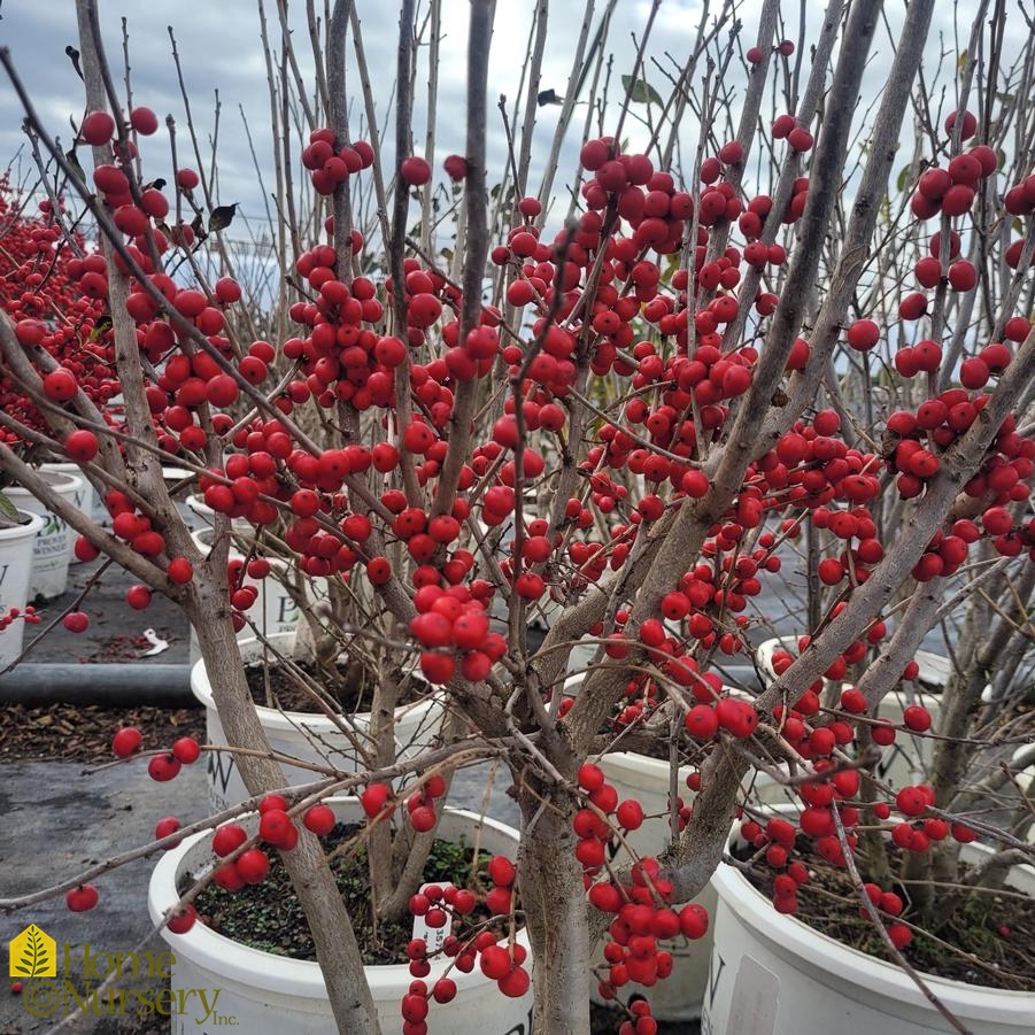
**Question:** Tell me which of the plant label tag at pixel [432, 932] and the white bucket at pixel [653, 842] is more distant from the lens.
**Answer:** white bucket

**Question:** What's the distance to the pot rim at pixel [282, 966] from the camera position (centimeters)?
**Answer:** 83.0

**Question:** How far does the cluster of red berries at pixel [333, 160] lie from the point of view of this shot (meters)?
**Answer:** 0.623

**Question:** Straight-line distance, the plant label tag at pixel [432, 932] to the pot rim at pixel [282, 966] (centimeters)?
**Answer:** 13.3

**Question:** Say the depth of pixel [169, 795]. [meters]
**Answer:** 1.439

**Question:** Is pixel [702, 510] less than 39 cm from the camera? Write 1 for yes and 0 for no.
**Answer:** 0

